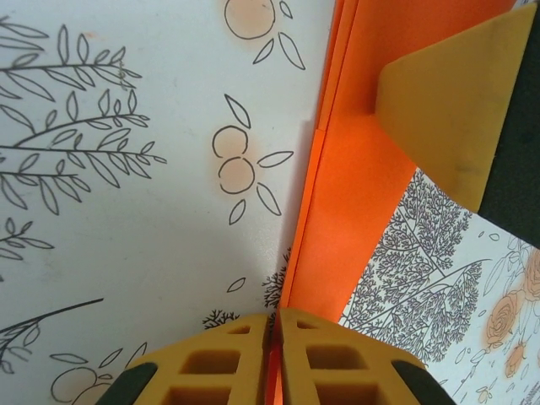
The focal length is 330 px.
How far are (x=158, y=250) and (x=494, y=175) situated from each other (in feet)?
0.228

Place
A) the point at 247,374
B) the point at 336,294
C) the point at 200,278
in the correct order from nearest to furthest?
the point at 247,374
the point at 200,278
the point at 336,294

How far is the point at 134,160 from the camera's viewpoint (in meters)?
0.069

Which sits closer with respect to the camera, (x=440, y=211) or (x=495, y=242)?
(x=440, y=211)

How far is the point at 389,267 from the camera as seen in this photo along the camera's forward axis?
0.115m

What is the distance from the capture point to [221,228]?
8.2 centimetres

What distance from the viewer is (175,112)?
0.233 ft

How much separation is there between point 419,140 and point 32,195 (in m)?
0.080

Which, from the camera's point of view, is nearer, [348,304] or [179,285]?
[179,285]

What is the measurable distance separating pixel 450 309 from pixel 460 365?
3.7 centimetres

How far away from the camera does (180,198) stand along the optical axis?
7.5cm

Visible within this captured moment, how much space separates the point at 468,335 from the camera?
152 mm

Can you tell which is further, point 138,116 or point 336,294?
point 336,294

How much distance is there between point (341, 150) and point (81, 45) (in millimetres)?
65

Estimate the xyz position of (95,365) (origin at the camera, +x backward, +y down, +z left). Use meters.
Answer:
(-0.074, 0.036, 0.038)

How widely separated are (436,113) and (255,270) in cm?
5.7

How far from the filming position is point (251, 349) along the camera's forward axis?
0.069 meters

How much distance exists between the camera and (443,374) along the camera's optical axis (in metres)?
0.148

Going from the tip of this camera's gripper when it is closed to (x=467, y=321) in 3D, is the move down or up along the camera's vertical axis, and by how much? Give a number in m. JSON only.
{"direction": "down", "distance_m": 0.019}

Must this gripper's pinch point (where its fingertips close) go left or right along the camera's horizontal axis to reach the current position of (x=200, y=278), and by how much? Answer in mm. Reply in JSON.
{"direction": "left", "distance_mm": 18}

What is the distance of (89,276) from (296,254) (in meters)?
0.052

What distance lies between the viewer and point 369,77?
3.56 inches

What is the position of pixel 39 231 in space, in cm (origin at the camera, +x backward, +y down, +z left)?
(-6.3, 0.6, 4.4)

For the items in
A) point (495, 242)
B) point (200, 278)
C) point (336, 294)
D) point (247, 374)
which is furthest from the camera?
point (495, 242)

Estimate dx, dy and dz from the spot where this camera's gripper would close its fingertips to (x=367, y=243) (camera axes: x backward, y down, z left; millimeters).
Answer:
(-13, -22, -30)

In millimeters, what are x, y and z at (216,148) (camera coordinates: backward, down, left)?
(-77, -13, 12)

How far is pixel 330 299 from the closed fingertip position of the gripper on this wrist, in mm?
21
